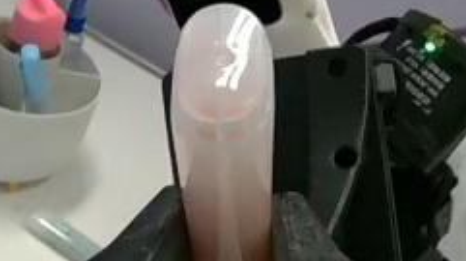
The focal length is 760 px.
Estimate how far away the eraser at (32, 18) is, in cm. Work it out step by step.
Real span ≈ 4.2 cm
Edge pixels: (13, 12), (63, 28)
Span in the image = √((63 - 13)² + (28 - 12)²) = 52 px
Depth = focal length · real span / span in the image = 760 · 4.2 / 52 = 61.4 cm
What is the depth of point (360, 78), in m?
0.254
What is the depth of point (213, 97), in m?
0.103
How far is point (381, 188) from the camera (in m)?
0.254
